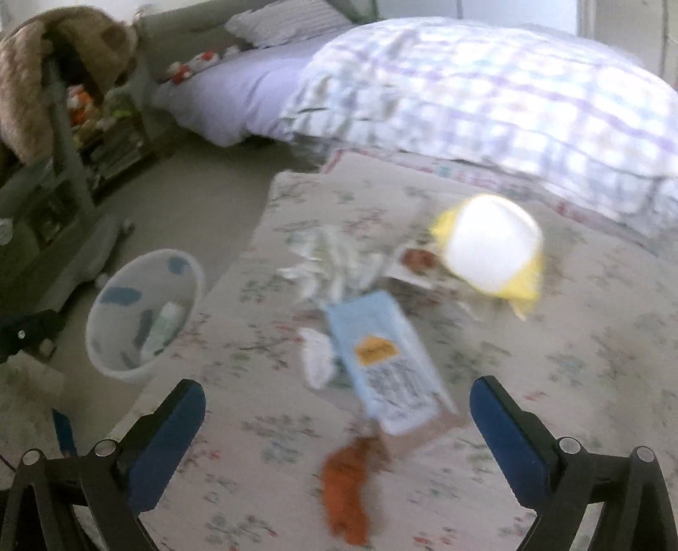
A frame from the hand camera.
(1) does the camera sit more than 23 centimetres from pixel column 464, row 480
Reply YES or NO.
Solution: NO
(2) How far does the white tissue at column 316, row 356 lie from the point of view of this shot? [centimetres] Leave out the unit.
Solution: 24.3
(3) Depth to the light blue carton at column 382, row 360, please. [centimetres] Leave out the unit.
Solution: 20.0
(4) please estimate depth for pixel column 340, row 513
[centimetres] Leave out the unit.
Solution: 15.7
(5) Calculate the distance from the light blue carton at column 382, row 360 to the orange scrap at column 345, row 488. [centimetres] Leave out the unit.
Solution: 8.6
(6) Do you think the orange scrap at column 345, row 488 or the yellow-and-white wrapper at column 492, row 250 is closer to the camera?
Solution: orange scrap
